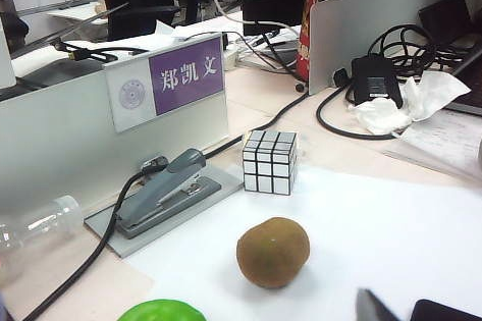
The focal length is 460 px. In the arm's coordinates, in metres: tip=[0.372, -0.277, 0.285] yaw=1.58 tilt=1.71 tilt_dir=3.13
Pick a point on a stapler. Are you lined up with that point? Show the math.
Stapler: pixel (178, 185)
Spot straight below the gripper: below the picture
Offset right in the picture ≈ -0.071 m
Offset up in the picture ≈ 0.393 m
Picture right, in the arm's axes = (cos(yaw), sin(yaw)) = (cos(1.58), sin(1.58)) = (-0.009, 1.000)
Picture up, in the arm's axes = (-sin(yaw), cos(yaw)) = (-1.000, -0.009)
Move = offset right · picture right + offset up · picture up = -0.071 · (-0.009, 1.000) + 0.393 · (-1.000, -0.009) = (-0.392, -0.075) m
Target = tip + move = (0.372, -0.277) + (-0.392, -0.075) = (-0.020, -0.352) m
Length of the move = √((-0.392)² + (-0.075)²) = 0.399 m
Lined up (within 0.02 m)? 0.399 ≥ 0.02, so no
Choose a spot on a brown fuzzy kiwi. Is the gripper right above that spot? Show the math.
Brown fuzzy kiwi: pixel (274, 249)
Spot straight below the gripper: below the picture
Offset right in the picture ≈ 0.027 m
Offset up in the picture ≈ 0.263 m
Picture right, in the arm's axes = (cos(yaw), sin(yaw)) = (cos(1.58), sin(1.58)) = (-0.009, 1.000)
Picture up, in the arm's axes = (-sin(yaw), cos(yaw)) = (-1.000, -0.009)
Move = offset right · picture right + offset up · picture up = 0.027 · (-0.009, 1.000) + 0.263 · (-1.000, -0.009) = (-0.263, 0.025) m
Target = tip + move = (0.372, -0.277) + (-0.263, 0.025) = (0.109, -0.252) m
Length of the move = √((-0.263)² + 0.025²) = 0.264 m
Lined up (within 0.02 m)? 0.264 ≥ 0.02, so no
